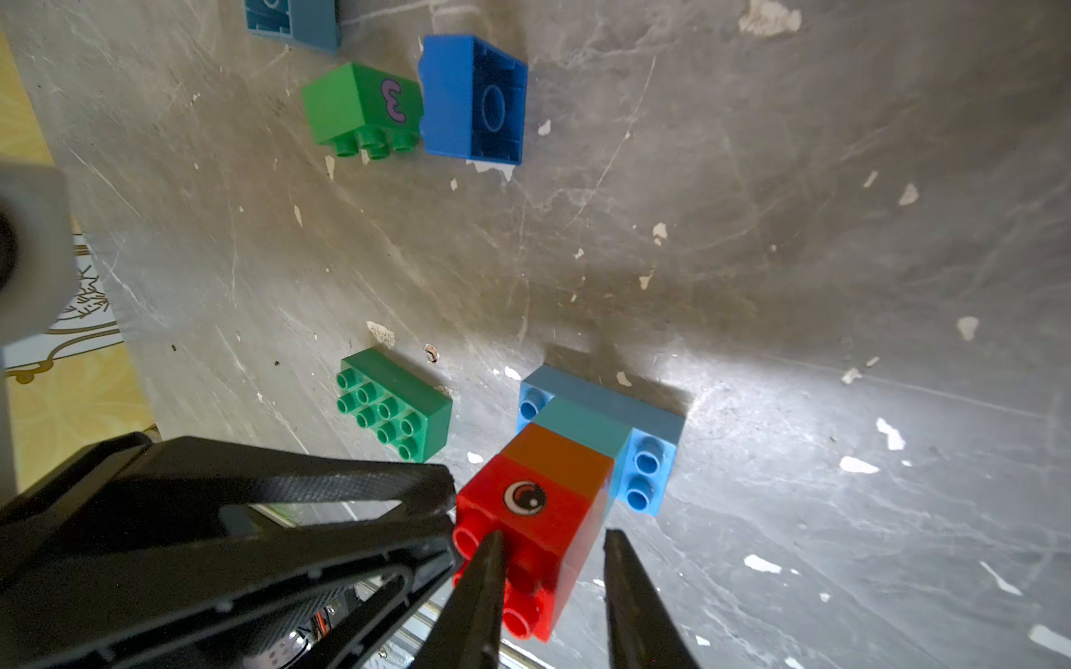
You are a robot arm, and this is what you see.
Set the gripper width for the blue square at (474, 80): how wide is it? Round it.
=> 4 cm
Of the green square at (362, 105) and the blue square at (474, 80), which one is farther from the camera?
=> The green square
